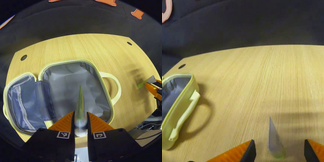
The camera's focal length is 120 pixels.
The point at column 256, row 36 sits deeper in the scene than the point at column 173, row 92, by 9.0 centimetres.
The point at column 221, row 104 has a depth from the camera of 32.3 centimetres.
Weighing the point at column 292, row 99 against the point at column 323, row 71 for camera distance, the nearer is the point at column 292, row 99.
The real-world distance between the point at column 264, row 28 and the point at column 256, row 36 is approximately 5.9 centimetres.
